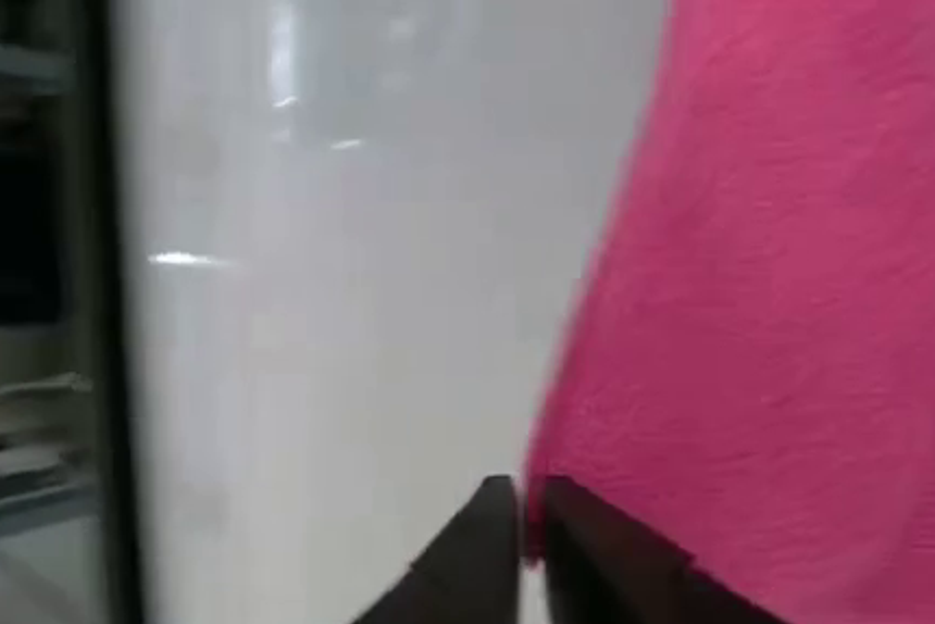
Distance and direction, both horizontal and vertical, from the gripper's aim to the towel @ <853, 398>? Use metres. No need to be exact.

right: 0.07; up: 0.01

Would the hand remain short of the towel @ <853, 398> following a 0.09m forward move along its axis? Return a boolean.

false

